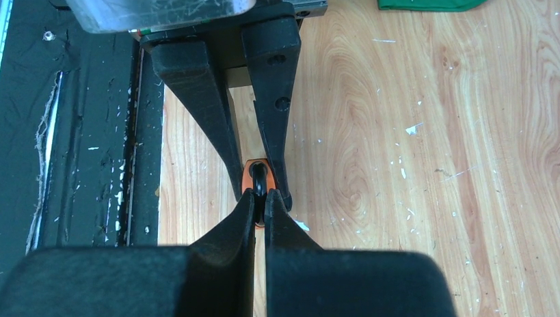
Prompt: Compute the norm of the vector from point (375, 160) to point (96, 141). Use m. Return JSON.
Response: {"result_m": 0.246}

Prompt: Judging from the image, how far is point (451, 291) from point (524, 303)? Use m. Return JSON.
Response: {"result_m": 0.059}

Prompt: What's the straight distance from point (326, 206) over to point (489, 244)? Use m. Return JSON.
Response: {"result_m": 0.141}

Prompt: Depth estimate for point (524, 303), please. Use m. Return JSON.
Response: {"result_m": 0.238}

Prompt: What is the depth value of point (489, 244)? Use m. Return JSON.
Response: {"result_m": 0.248}

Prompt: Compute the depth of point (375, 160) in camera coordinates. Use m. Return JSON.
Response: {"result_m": 0.260}

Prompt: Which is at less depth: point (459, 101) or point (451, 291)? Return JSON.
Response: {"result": "point (451, 291)"}

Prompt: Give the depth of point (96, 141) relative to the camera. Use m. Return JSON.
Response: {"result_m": 0.254}

